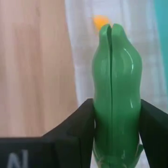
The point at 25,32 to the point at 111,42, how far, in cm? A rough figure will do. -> Approximately 15 cm.
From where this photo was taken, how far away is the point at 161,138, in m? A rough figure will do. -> It's about 0.06 m away.
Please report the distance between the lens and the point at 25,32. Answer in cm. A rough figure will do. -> Somewhere near 20 cm.
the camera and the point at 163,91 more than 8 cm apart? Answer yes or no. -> yes
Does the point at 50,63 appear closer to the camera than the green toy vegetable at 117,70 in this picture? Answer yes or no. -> no
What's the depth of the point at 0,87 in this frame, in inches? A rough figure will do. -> It's about 8 in away.
